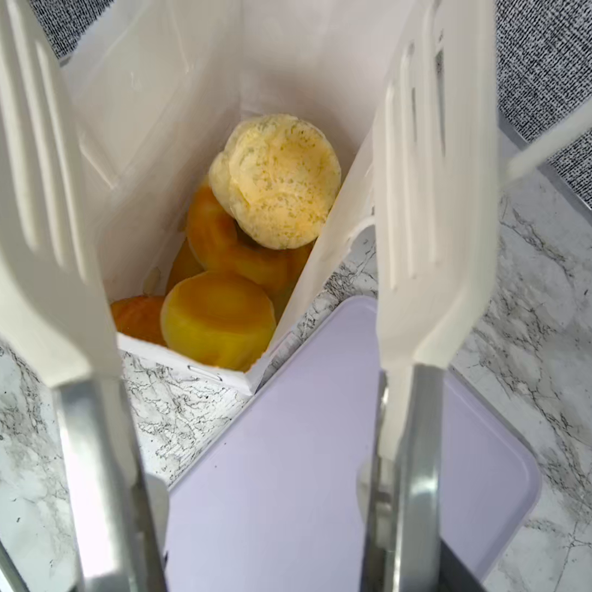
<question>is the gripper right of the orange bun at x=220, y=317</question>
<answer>yep</answer>
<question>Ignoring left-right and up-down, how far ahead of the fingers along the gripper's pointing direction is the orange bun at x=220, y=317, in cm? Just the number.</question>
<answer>13.3</answer>
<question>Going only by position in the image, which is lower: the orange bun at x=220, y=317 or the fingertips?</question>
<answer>the fingertips</answer>
